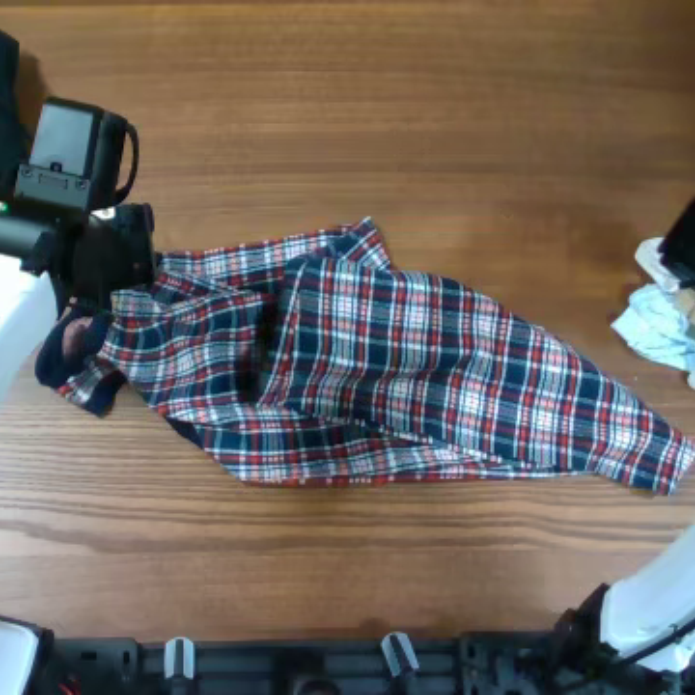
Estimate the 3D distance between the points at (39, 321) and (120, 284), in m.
0.190
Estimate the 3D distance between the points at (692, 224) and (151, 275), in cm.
50.2
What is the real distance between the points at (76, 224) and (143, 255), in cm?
16.0
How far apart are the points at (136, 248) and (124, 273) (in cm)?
2.2
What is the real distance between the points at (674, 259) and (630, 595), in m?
0.325
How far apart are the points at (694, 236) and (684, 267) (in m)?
0.031
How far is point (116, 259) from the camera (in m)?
0.691
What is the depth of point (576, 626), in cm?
70.7
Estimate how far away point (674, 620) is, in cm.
61.6
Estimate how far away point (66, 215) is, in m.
0.535
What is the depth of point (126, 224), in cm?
71.0
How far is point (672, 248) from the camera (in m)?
0.816
